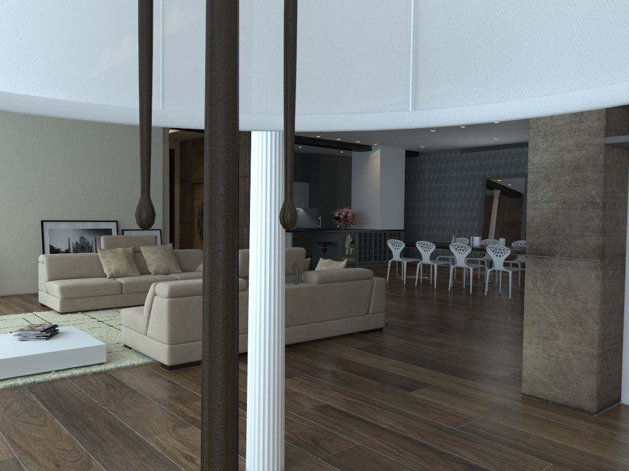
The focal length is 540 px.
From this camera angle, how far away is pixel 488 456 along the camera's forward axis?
2.88 metres

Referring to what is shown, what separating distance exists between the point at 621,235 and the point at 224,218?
4008mm

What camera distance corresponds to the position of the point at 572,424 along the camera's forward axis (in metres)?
3.36

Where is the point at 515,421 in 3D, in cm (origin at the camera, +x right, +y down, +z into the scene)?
(125, 116, 339)

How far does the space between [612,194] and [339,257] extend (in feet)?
30.3

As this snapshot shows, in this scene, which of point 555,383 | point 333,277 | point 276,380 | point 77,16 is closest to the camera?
point 77,16

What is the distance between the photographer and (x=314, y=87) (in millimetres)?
597

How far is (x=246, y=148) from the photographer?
10850 mm

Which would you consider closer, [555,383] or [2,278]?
[555,383]

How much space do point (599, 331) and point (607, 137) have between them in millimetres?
1240

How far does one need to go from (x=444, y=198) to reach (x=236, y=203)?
14289mm

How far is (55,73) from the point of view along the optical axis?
530 mm

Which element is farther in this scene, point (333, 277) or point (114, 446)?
point (333, 277)

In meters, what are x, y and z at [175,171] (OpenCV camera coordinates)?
(-3.31, -1.53, 13.01)

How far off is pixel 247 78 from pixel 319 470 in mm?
2493

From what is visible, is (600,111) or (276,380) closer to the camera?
(276,380)

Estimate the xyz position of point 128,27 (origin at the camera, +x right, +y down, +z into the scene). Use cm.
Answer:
(-19, -22, 56)

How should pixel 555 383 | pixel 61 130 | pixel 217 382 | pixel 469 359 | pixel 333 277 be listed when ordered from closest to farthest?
pixel 217 382
pixel 555 383
pixel 469 359
pixel 333 277
pixel 61 130

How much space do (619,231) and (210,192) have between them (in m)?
3.97

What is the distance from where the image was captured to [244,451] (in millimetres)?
2913

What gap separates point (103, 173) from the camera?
356 inches

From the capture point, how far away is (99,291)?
6875 mm

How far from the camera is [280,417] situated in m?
2.65
